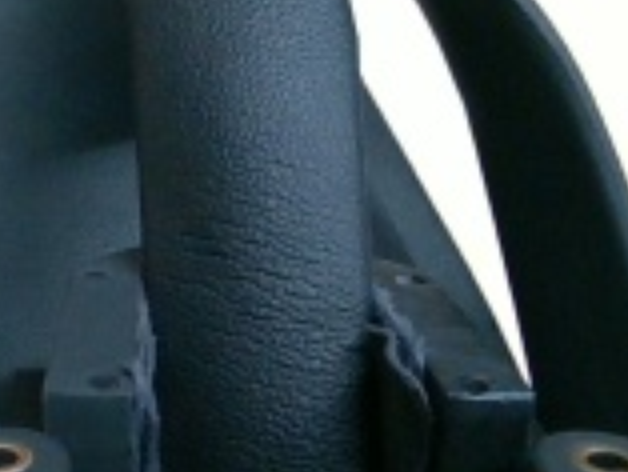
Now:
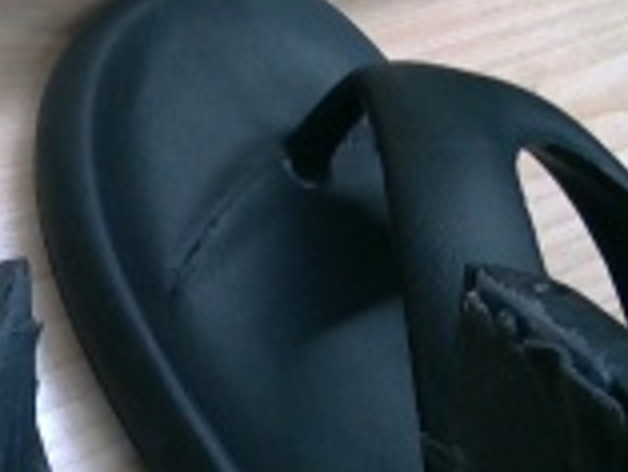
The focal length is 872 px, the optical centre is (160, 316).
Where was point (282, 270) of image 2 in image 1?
[7, 75]
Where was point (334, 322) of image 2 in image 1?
[75, 156]
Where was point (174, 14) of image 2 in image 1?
out of view
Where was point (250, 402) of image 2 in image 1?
out of view
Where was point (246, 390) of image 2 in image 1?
out of view
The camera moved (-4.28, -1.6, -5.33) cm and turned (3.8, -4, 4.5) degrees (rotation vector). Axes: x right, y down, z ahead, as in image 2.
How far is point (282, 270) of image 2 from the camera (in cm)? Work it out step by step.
In image 1: (7, 75)
Lens distortion: small
Corrected for the turn = (7, 75) rotated by (-3.8, 4, -4.5) degrees = (55, 148)
Parallax in x = 55 - 282 = -227 px
Pixels from centre = 55 - 160 = -105 px
Depth = (focal length · move right - pixels from centre · move ahead) / parallax = (872 · (-4.28) - (-105) · (-5.33)) / (-227) = (-3732.16 - 559.65) / (-227) = -4291.81 / (-227) = 18.9 cm
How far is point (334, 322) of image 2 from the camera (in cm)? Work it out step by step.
In image 1: (75, 156)
Lens distortion: small
Corrected for the turn = (75, 156) rotated by (-3.8, 4, -4.5) degrees = (127, 220)
Parallax in x = 127 - 334 = -207 px
Pixels from centre = 127 - 160 = -33 px
Depth = (focal length · move right - pixels from centre · move ahead) / parallax = (872 · (-4.28) - (-33) · (-5.33)) / (-207) = (-3732.16 - 175.89) / (-207) = -3908.05 / (-207) = 18.9 cm
